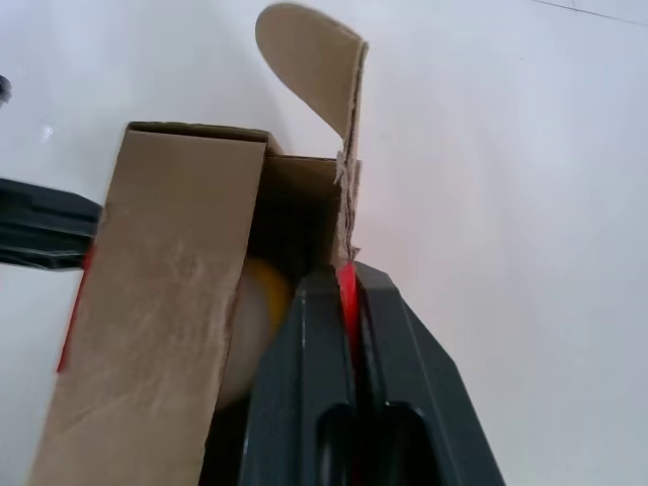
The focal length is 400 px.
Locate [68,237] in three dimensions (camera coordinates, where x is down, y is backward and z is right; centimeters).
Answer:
(-0.1, -14.7, -9.2)

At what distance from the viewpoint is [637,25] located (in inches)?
9.06

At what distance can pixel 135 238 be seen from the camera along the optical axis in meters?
0.108

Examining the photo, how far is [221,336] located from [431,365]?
0.055 m

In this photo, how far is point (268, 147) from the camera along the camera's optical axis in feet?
0.379

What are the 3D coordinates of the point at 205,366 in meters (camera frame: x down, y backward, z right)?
(0.031, -0.097, -0.027)

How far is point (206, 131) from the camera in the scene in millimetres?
116

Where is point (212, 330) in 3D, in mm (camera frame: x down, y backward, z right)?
(22, -99, -26)

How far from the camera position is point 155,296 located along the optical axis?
102mm

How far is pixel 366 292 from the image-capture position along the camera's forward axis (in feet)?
0.239

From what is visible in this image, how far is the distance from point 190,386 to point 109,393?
0.065 feet

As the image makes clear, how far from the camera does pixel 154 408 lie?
0.313ft

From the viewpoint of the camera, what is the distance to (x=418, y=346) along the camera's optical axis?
0.213 ft

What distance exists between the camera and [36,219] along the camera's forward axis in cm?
14.6
